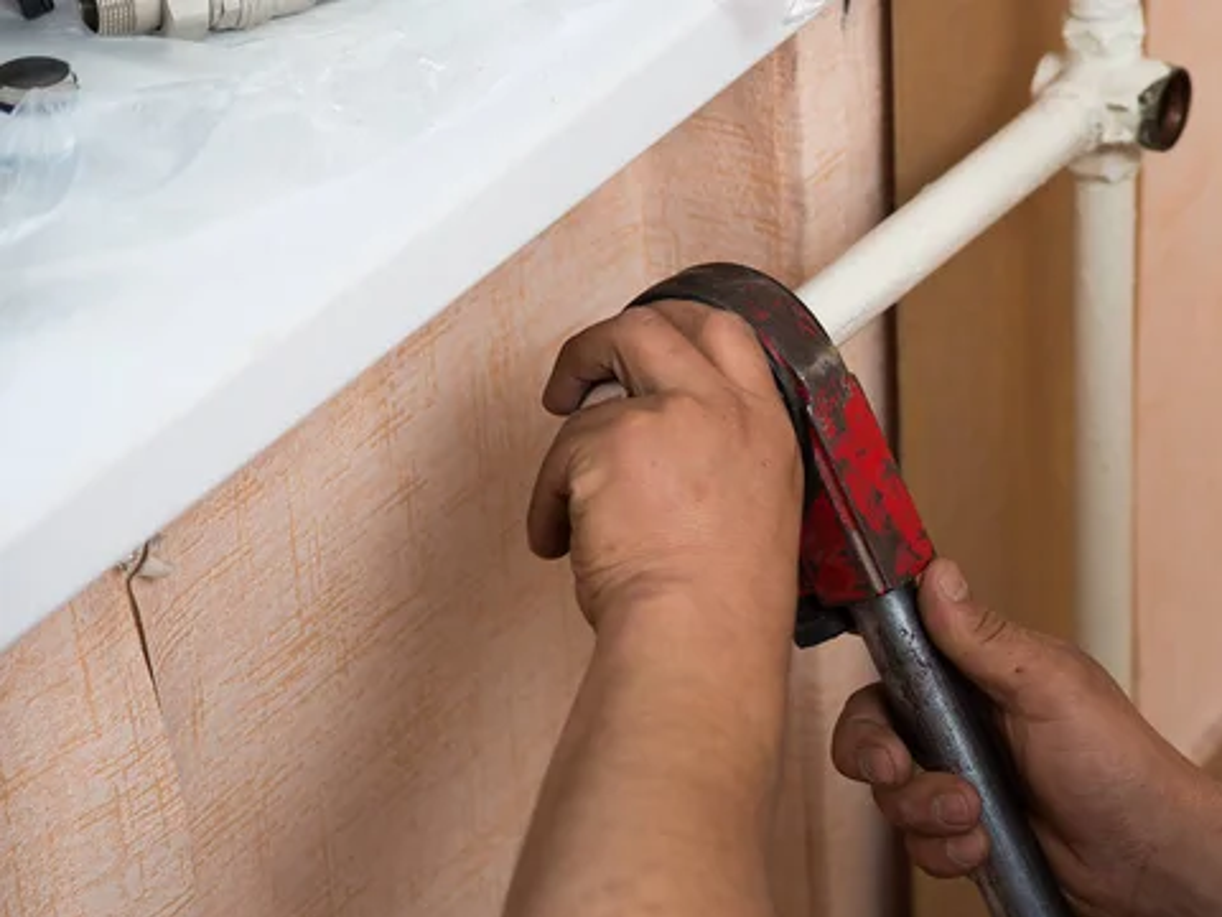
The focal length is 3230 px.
- direct distance the horizontal white pipe at (953, 212)–point (115, 821): 0.4m
- the vertical white pipe at (1106, 413) range from camera: 1.6m
- distance from camera to point (731, 541): 1.2m
- the pipe wrench depth: 1.3m
- distance camera to the horizontal white pipe at (953, 212): 1.4m
- Euclidean distance the pipe wrench at (884, 597) to the vertical white pipe at (1106, 413): 0.3m
- point (408, 47) distance to camera: 1.2m
